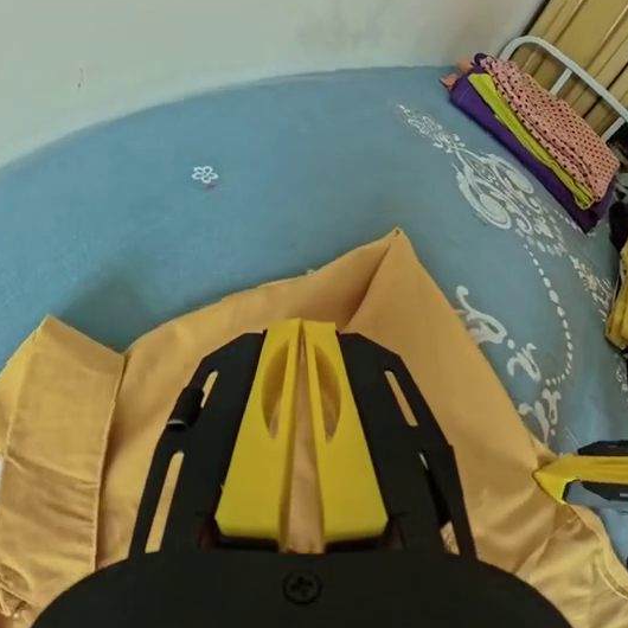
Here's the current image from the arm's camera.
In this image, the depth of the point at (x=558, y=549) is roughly 7.3 inches.
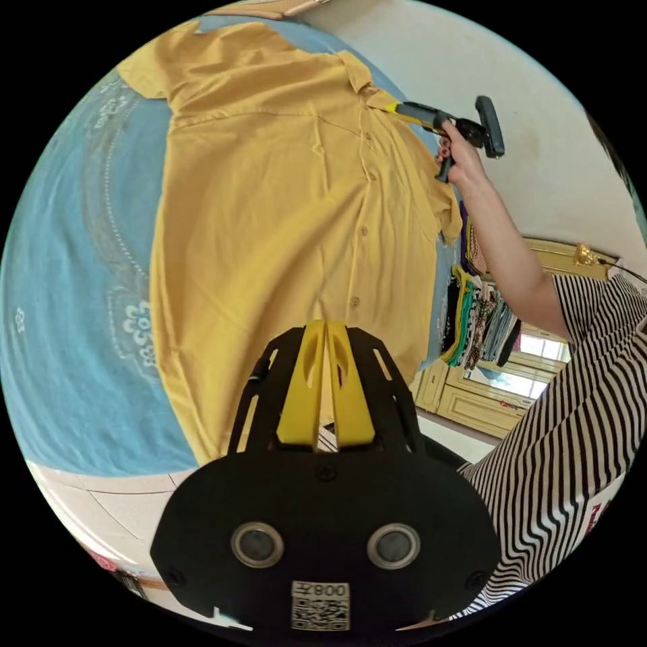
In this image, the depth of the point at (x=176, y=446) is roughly 5.5 inches.
